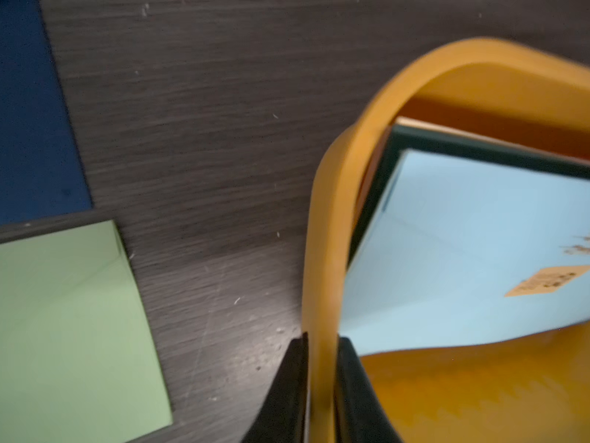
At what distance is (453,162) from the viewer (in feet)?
0.22

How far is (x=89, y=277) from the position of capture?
0.13 meters

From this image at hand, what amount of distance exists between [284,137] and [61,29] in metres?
0.11

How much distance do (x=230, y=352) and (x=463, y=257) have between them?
130 mm

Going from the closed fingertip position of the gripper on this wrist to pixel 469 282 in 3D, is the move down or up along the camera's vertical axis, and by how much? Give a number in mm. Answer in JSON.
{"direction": "up", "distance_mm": 23}

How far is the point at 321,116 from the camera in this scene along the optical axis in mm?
140

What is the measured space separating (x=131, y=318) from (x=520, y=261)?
18.7cm

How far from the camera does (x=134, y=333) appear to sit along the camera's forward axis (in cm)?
13.8

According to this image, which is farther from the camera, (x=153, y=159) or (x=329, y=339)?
(x=153, y=159)

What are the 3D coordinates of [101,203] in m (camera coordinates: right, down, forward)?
(-0.094, -0.008, 0.130)

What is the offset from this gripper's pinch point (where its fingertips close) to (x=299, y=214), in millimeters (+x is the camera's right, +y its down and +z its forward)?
(-5, -52, 49)

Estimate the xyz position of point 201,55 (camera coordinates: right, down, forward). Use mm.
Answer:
(-47, -79, 128)

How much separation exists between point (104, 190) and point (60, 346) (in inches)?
2.97

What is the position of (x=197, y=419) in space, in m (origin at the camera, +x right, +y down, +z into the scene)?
(-0.055, 0.106, 0.150)

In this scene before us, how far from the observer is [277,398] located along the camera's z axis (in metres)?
0.06

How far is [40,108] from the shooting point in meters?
0.12

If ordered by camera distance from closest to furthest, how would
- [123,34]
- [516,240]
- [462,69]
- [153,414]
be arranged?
[462,69]
[516,240]
[123,34]
[153,414]

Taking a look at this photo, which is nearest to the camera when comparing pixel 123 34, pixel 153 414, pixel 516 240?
pixel 516 240

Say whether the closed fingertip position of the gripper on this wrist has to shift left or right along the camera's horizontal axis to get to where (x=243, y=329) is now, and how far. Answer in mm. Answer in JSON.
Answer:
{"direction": "left", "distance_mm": 37}

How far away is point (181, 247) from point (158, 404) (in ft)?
0.27

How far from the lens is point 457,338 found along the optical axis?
0.440 ft

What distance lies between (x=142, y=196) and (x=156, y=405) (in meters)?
0.11

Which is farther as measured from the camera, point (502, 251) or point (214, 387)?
point (214, 387)

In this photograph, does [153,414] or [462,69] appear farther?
[153,414]

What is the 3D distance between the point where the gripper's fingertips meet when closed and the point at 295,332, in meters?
0.06

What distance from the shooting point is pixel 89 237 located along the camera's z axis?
0.13 m

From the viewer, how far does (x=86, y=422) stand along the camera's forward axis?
0.14 m
